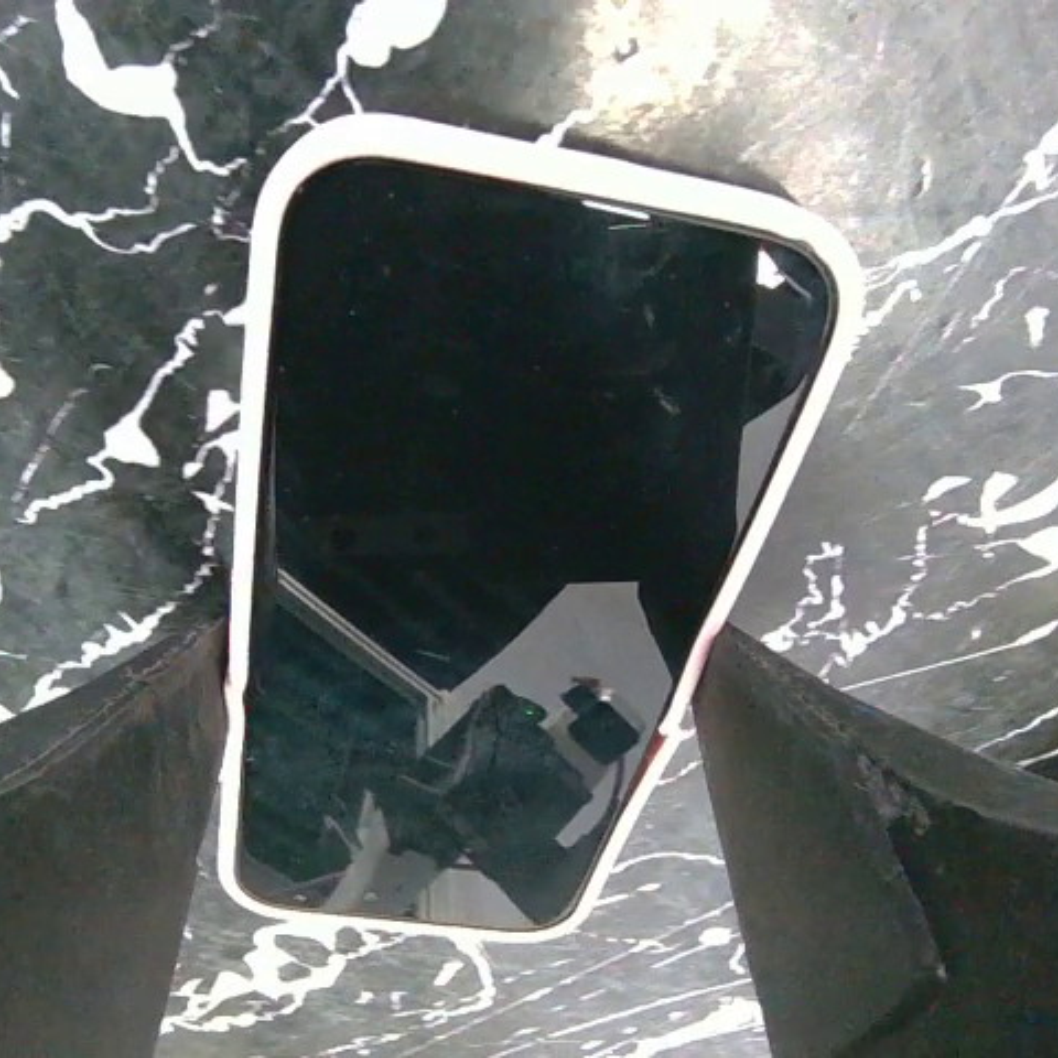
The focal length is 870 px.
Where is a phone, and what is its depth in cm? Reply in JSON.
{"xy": [543, 369], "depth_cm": 11.5}
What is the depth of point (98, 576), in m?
0.143
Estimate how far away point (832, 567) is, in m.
0.142
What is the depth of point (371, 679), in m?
0.145
